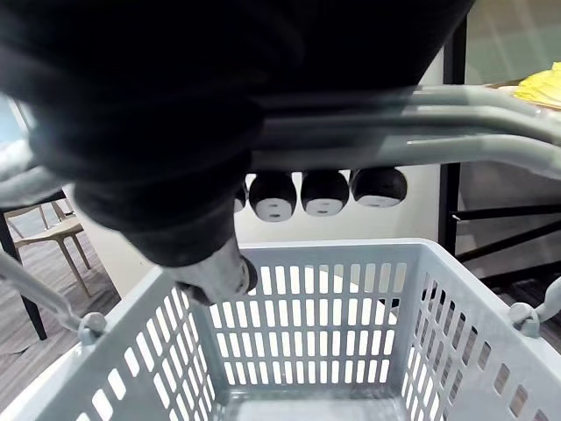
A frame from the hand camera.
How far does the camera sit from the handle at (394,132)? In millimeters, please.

approx. 70 mm

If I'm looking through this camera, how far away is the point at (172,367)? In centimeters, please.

approx. 23.0 cm

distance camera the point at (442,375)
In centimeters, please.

approx. 21.1 cm

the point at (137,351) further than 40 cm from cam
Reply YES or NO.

NO

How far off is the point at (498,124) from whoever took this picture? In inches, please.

approx. 2.7 in

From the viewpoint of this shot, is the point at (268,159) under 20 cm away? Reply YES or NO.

YES

